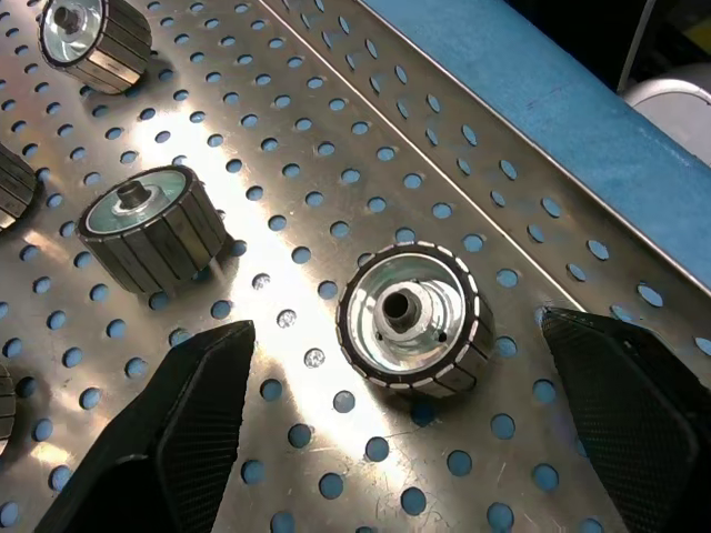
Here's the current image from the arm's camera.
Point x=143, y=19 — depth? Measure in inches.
6.8 inches
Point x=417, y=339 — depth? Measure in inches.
3.9 inches
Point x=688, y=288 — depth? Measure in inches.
4.1 inches
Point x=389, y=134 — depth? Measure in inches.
5.8 inches
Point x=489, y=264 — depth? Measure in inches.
4.9 inches
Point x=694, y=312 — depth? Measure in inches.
4.1 inches
